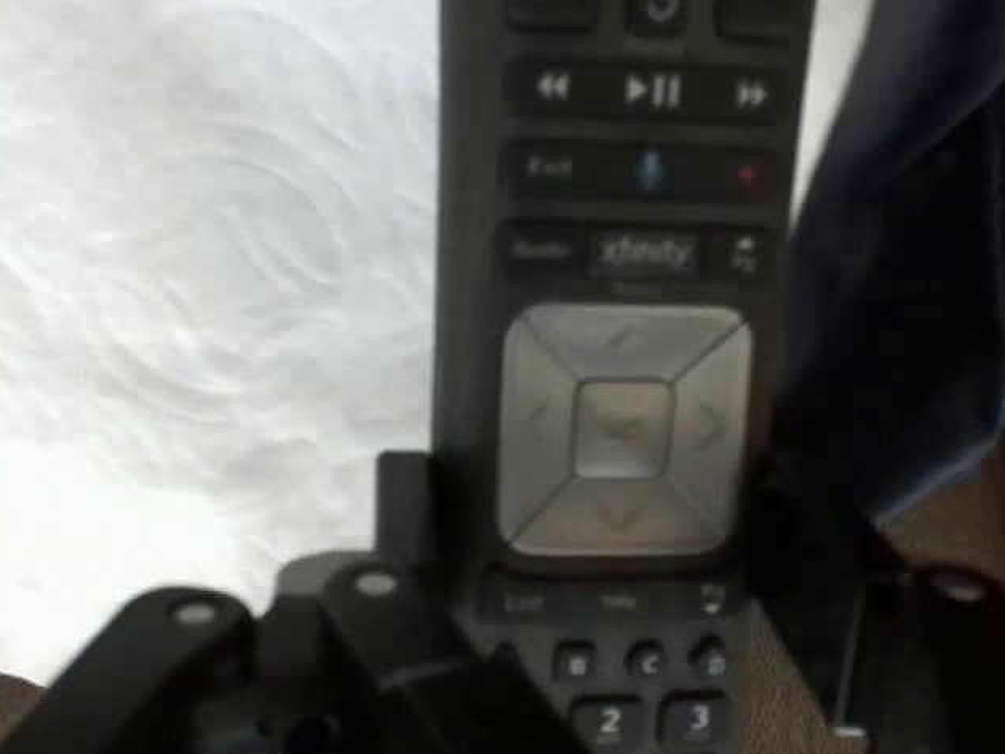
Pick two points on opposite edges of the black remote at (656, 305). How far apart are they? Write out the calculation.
True size ≈ 4.4 cm
Opposite edges: (438, 304), (778, 307)
Apparent size = √((778 − 438)² + (307 − 304)²) = 340 px
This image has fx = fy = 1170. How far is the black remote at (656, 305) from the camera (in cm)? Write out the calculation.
Distance = focal length × true size ÷ apparent size = 1170 × 4.4 ÷ 340 = 15.1 cm
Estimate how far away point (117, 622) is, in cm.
11.6
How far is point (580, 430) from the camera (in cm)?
15.2
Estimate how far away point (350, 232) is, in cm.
21.4
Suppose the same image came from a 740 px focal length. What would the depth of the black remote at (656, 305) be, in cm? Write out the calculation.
Distance = focal length × true size ÷ apparent size = 740 × 4.4 ÷ 340 = 9.6 cm
